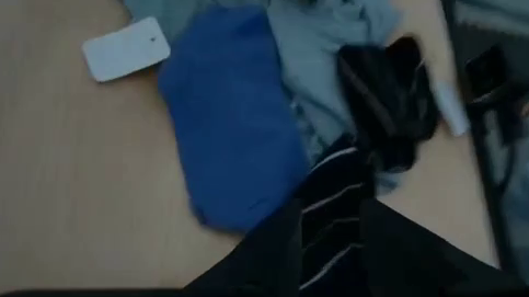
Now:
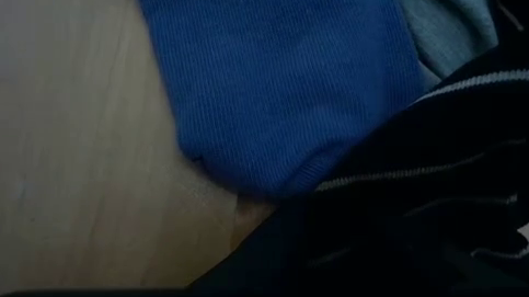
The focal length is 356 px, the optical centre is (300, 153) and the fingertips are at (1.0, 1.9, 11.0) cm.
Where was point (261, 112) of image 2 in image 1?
[233, 184]
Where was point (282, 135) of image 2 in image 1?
[242, 195]
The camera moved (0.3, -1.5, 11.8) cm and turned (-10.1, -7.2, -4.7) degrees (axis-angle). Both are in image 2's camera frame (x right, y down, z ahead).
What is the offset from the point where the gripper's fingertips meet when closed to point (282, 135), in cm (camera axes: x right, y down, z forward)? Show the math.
In image 1: (242, 195)
Lens distortion: small
Without the rotation = (242, 195) rotated by (10.1, 7.2, 4.7) degrees = (287, 129)
Disparity in y = 129 - 135 = -6 px, too small to triangulate
Depth by eye ~ 10.5 cm
Right of the camera = (x - centre x) * depth / focal length = (282 - 300) * 10.5 / 356 = -0.5 cm
Down from the camera = (y - centre y) * depth / focal length = (135 - 153) * 10.5 / 356 = -0.5 cm
Offset = (right, down, depth) - fingertips = (-0.5, -0.5, 10.5) - (1.0, 1.9, 11.0) = (-1.5, -2.4, -0.5) cm
Between the fingers? no
